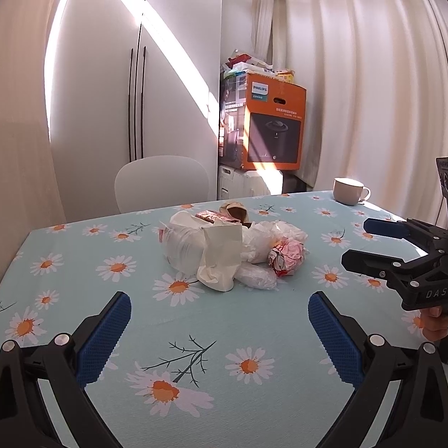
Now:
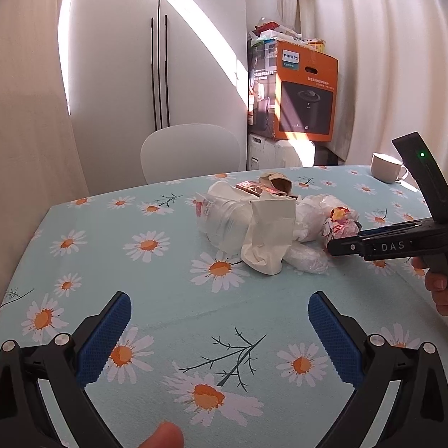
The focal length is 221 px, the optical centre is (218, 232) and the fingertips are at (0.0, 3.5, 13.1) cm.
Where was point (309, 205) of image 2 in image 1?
[257, 229]
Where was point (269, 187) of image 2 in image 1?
[225, 215]
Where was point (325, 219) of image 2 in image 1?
[274, 242]
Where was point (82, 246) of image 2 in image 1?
[59, 267]
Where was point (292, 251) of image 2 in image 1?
[242, 270]
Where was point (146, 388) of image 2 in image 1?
[112, 383]
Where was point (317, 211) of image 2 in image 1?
[266, 235]
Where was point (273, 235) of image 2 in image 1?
[224, 257]
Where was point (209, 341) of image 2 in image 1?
[166, 345]
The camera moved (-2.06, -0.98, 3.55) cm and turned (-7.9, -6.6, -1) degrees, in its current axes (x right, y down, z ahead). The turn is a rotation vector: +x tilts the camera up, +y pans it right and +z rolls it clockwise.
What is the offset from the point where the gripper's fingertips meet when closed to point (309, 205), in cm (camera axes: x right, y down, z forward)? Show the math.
Same point in image 1: (257, 229)
Lens distortion: too large to triangulate
Estimated depth ≈ 23.4 cm
Right of the camera ≈ 10.3 cm
Down from the camera ≈ -3.1 cm
Offset = (right, down, depth) − fingertips = (10.3, -3.1, 23.4) − (0.0, 3.5, 13.1) = (10.3, -6.6, 10.3) cm
Between the fingers? no
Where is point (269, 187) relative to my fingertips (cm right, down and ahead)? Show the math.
Same point in image 1: (225, 215)
Lens distortion: too large to triangulate
Estimated depth ≈ 29.7 cm
Right of the camera ≈ 7.1 cm
Down from the camera ≈ -6.2 cm
Offset = (right, down, depth) − fingertips = (7.1, -6.2, 29.7) − (0.0, 3.5, 13.1) = (7.1, -9.7, 16.6) cm
Between the fingers? no
